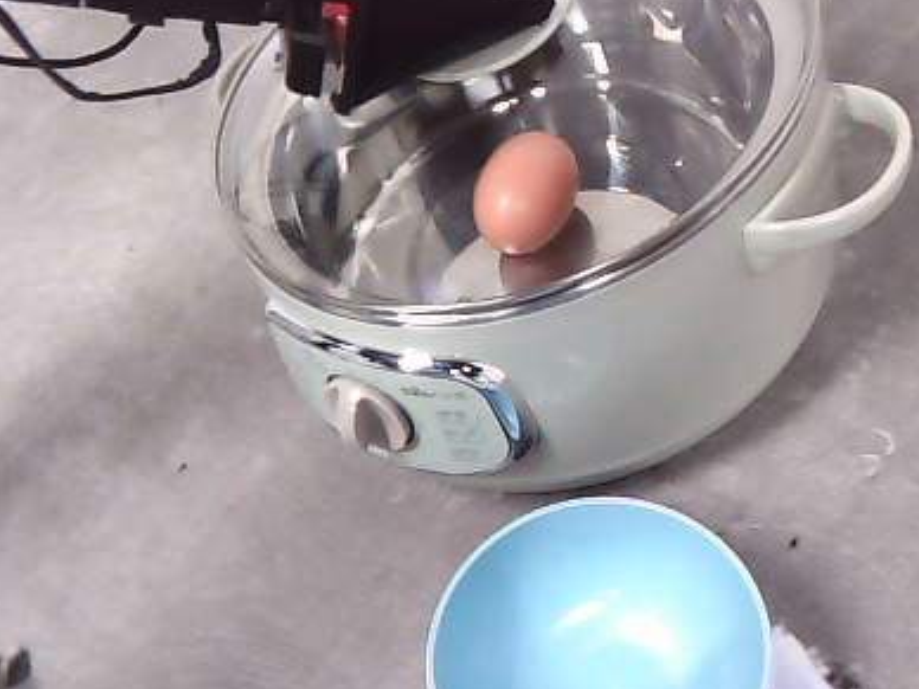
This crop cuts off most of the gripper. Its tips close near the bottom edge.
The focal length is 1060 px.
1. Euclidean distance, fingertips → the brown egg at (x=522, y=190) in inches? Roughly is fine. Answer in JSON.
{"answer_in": 14}
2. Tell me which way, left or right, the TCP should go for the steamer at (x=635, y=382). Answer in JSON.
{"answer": "right"}
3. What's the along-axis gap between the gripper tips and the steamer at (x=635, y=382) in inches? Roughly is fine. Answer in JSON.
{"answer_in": 10}
